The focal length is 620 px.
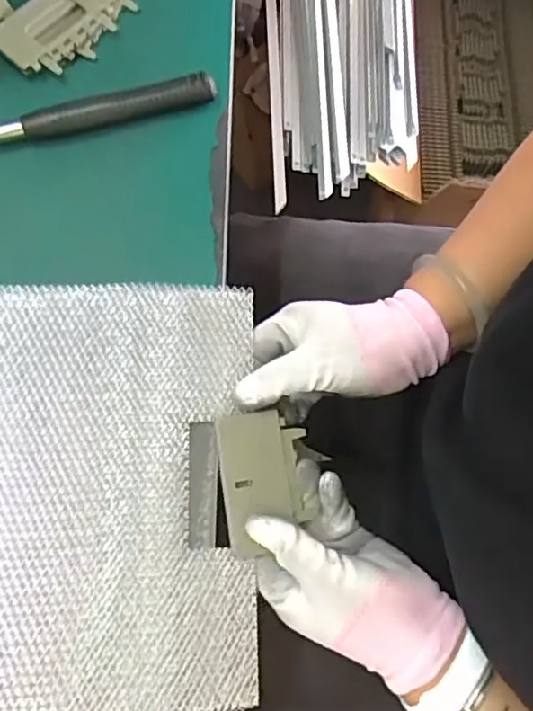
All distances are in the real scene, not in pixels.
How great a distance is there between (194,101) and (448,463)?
309mm

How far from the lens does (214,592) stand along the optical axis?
375 millimetres

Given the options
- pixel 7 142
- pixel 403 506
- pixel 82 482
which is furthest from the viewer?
pixel 403 506

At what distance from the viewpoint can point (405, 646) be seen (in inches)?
13.52

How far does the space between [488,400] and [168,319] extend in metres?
0.20

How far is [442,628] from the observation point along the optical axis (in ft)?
1.15

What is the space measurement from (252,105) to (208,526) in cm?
88.9

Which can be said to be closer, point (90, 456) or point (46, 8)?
point (90, 456)

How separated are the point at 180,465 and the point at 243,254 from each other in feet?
0.92

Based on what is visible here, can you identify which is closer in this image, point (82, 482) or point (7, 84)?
point (82, 482)

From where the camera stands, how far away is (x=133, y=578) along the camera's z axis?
37.1 cm

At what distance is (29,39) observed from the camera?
1.476 ft

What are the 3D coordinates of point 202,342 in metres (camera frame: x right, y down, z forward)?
(-0.039, -0.008, 0.408)

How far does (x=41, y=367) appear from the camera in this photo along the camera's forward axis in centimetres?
39.7

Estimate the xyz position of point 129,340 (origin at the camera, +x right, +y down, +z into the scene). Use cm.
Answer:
(-8.5, -1.0, 40.5)

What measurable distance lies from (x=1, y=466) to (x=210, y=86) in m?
0.29

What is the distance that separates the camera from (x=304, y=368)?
38.4 cm

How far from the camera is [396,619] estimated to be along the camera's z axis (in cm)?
34.7

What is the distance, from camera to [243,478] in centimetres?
38.9

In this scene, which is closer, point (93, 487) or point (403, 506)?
point (93, 487)

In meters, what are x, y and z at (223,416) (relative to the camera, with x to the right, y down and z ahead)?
(-0.025, 0.039, 0.396)

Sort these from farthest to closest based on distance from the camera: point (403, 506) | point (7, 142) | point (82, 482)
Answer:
1. point (403, 506)
2. point (7, 142)
3. point (82, 482)

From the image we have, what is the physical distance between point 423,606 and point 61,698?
0.20m
